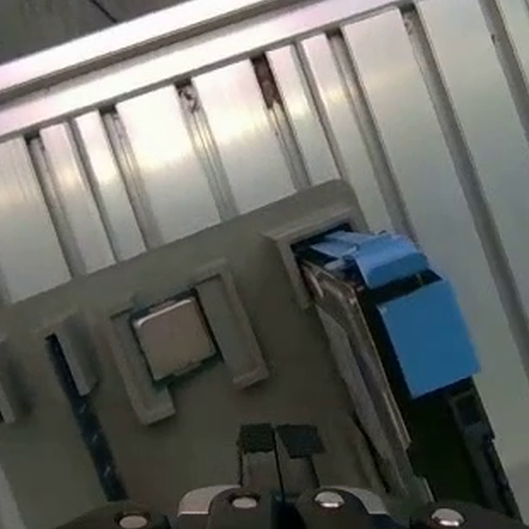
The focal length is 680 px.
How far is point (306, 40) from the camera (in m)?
0.34
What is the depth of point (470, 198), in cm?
34.3
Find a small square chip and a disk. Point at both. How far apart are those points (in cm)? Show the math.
Small square chip: pixel (171, 338), depth ≈ 31.7 cm
Disk: pixel (398, 343), depth ≈ 17.7 cm
Difference across the image ≈ 7.7 cm
Depth difference = 31.7 - 17.7 = 14.0 cm
Total distance = √(difference across the image² + depth difference²) = √(7.7² + 14.0²) = 16.0 cm
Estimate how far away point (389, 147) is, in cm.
34.0
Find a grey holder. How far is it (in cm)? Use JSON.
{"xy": [33, 325], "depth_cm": 32.5}
